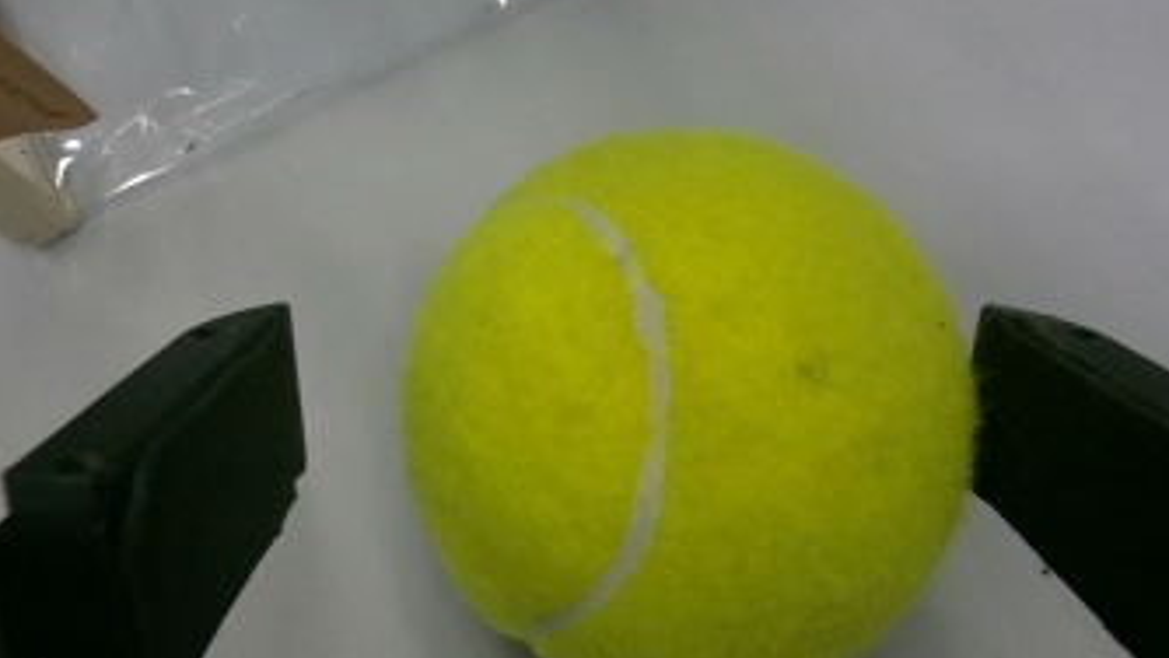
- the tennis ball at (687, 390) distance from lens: 6 cm.
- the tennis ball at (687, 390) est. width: 6 cm.
